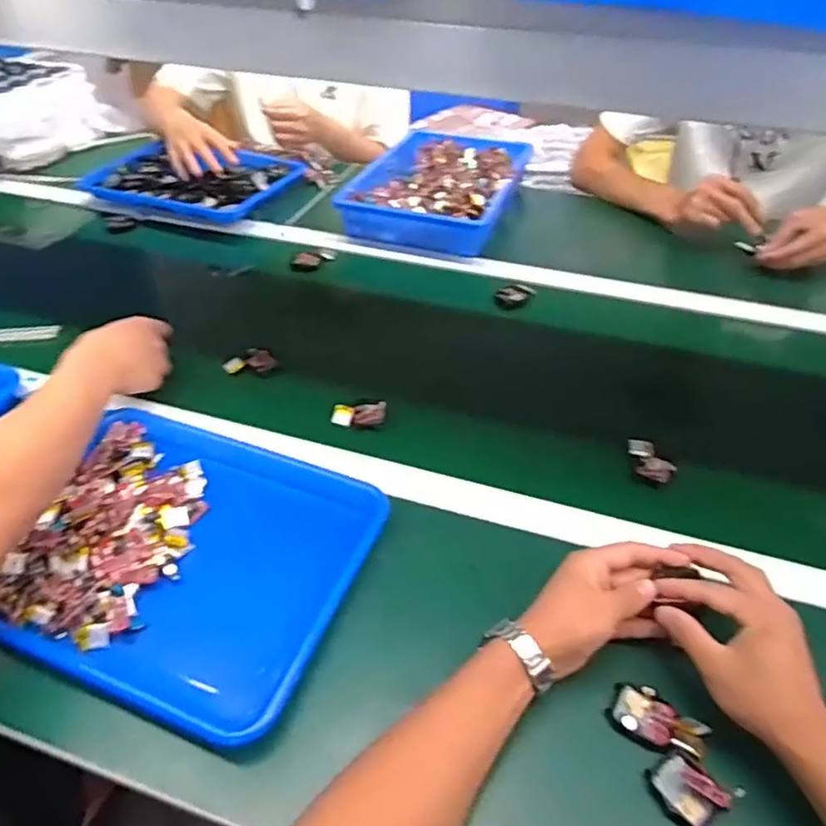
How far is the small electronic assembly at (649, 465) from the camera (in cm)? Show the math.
Edges: (627, 440), (669, 482)
Physical size ~ 6.2 cm
Size in the image = sqrt((669 - 627)**2 + (482 - 440)**2) = 59 px
Focal length ~ 640 px
Distance from the camera = focal length * physical size / size in the image = 640 * 6.2 / 59 = 67.3 cm
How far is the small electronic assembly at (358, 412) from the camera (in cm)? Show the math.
Edges: (330, 418), (386, 413)
Physical size ~ 6.3 cm
Size in the image = sqrt((386 - 330)**2 + (418 - 413)**2) = 56 px
Distance from the camera = focal length * physical size / size in the image = 640 * 6.3 / 56 = 72.0 cm
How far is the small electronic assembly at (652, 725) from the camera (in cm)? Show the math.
Edges: (613, 697), (704, 752)
Physical size ~ 7.7 cm
Size in the image = sqrt((704 - 613)**2 + (752 - 697)**2) = 106 px
Distance from the camera = focal length * physical size / size in the image = 640 * 7.7 / 106 = 46.5 cm
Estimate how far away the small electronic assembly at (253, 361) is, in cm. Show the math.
Edges: (222, 365), (278, 363)
Physical size ~ 6.8 cm
Size in the image = sqrt((278 - 222)**2 + (365 - 363)**2) = 56 px
Distance from the camera = focal length * physical size / size in the image = 640 * 6.8 / 56 = 77.7 cm
